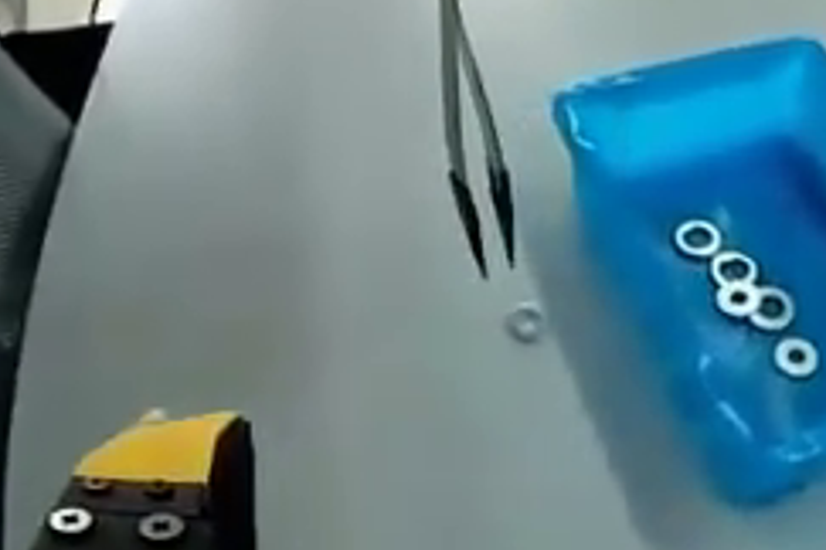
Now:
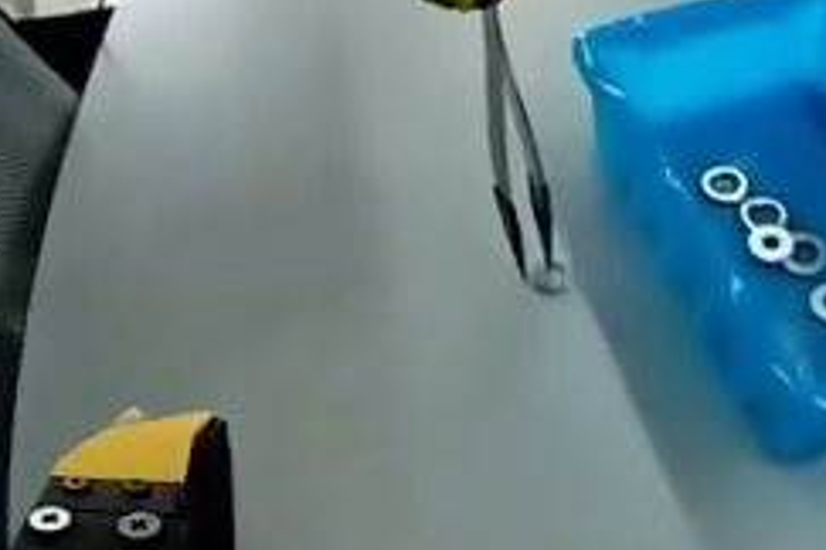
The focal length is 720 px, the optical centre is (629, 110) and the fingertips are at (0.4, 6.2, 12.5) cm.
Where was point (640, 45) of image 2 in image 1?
[620, 102]
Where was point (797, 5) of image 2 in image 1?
[774, 64]
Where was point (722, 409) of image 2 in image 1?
[686, 456]
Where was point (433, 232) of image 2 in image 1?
[413, 264]
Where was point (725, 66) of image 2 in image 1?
[702, 122]
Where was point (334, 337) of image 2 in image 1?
[320, 365]
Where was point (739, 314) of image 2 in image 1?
[706, 366]
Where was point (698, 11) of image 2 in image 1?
[678, 70]
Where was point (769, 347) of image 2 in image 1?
[734, 400]
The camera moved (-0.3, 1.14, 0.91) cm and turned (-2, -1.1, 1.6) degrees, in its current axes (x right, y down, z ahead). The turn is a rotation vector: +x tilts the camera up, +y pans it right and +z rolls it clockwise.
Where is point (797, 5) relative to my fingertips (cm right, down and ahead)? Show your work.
In image 1: (774, 64)
Lens distortion: too large to triangulate
Depth by eye ≈ 29.8 cm
Right of the camera ≈ 7.1 cm
Down from the camera ≈ -4.5 cm
Offset = (right, down, depth) - fingertips = (7.1, -4.5, 29.8) - (0.4, 6.2, 12.5) = (6.7, -10.7, 17.3) cm
Would the fingertips close on that exact spot? no
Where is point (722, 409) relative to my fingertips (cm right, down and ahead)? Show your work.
In image 1: (686, 456)
Lens distortion: too large to triangulate
Depth by eye ≈ 20.7 cm
Right of the camera ≈ 2.8 cm
Down from the camera ≈ 9.2 cm
Offset = (right, down, depth) - fingertips = (2.8, 9.2, 20.7) - (0.4, 6.2, 12.5) = (2.4, 3.0, 8.2) cm
Would the fingertips close on that exact spot? no
